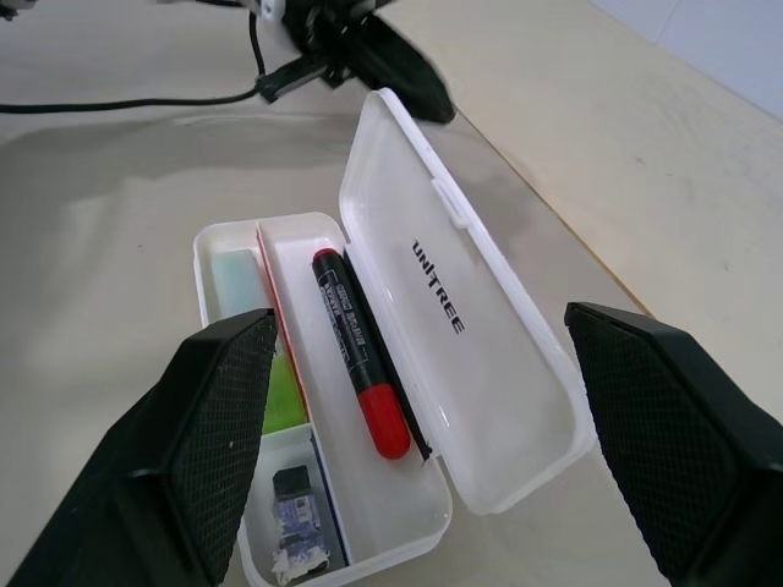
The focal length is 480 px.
i need the depth for the small grey block
I need it in millimetres. Answer in JSON. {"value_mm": 185}
Let's figure out how wide the red marker is. I need it in millimetres. Answer in JSON. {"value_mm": 17}
What distance is the red marker from the camera at? I need it in millimetres. Answer in JSON. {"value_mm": 225}
